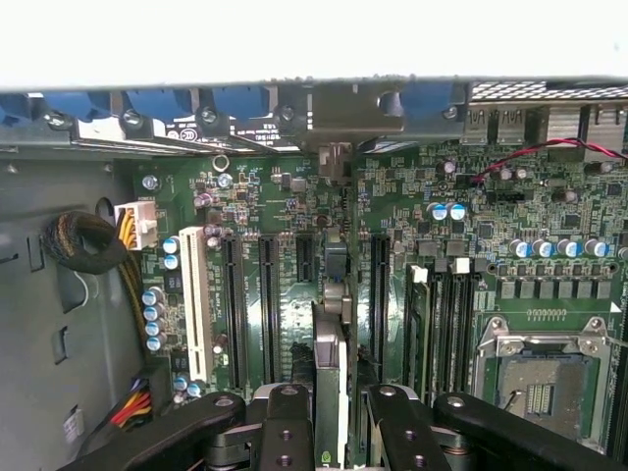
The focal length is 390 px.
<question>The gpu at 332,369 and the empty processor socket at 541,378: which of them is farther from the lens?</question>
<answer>the empty processor socket</answer>
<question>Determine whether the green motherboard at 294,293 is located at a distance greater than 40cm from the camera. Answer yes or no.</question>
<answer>no</answer>
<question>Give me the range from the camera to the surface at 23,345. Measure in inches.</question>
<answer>roughly 5.8in</answer>
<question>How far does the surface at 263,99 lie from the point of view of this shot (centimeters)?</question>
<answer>roughly 9.0cm</answer>
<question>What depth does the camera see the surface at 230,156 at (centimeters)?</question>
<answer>roughly 20.7cm</answer>
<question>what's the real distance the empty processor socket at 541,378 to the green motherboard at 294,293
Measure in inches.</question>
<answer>roughly 6.0in</answer>
